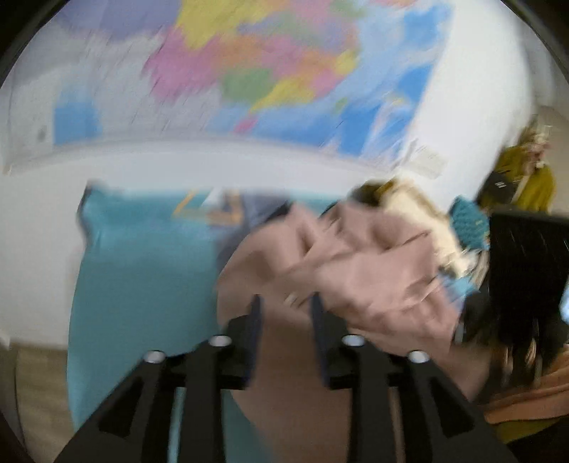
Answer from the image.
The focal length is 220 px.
What depth does the camera see point x=341, y=102 at? Tell me briefly.
Maybe 0.345 m.
Which one is closer up, point x=435, y=131 or point x=136, y=189? Tell me briefly.
Looks like point x=136, y=189.
Which of point x=237, y=146 and point x=158, y=130 is at the front, depth-wise? Tell me briefly.
Point x=158, y=130, it seems.
Would you say point x=124, y=258 is behind point x=169, y=232, depth-wise, from the camera's view? Reply YES or NO.
NO
What's the 3D distance point x=158, y=130 to point x=237, y=146? Tell me briefly.
roughly 0.141 m
Please estimate how far point x=341, y=102 lies from point x=124, y=258. Tell me briefly.
0.468 m
